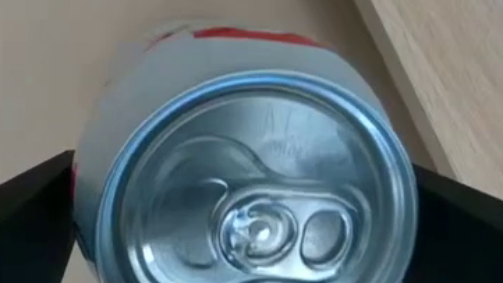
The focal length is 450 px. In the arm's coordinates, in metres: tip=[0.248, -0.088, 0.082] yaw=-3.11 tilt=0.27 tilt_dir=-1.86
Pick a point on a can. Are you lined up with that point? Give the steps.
Can: pixel (244, 207)
Where the gripper would land: (232, 172)
Error right in the picture: about -0.003 m
Error up in the picture: about 0.002 m
Picture right, in the arm's axes = (cos(yaw), sin(yaw)) = (cos(-3.11), sin(-3.11)) = (-1.000, -0.032)
Picture up, in the arm's axes = (-sin(yaw), cos(yaw)) = (0.032, -1.000)
Move = error right * picture right + error up * picture up = -0.003 * (-1.000, -0.032) + 0.002 * (0.032, -1.000) = (0.003, -0.002) m
Goal = tip + move = (0.248, -0.088) + (0.003, -0.002) = (0.251, -0.090) m
Length of the move = sqrt(0.003^2 + (-0.002)^2) = 0.004 m
Lined up (within 0.02 m)? 0.004 < 0.02, so yes
